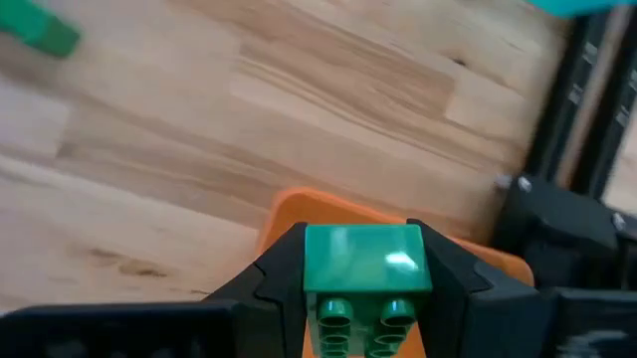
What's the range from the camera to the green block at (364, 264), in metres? Roughly 0.078 metres
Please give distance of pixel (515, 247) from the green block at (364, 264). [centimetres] Roughly 24.4 centimetres
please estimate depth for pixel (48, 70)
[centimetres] Roughly 20.5 centimetres
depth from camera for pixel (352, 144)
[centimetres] Roughly 25.4 centimetres
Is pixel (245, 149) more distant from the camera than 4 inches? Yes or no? Yes
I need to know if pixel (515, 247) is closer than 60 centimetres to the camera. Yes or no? Yes
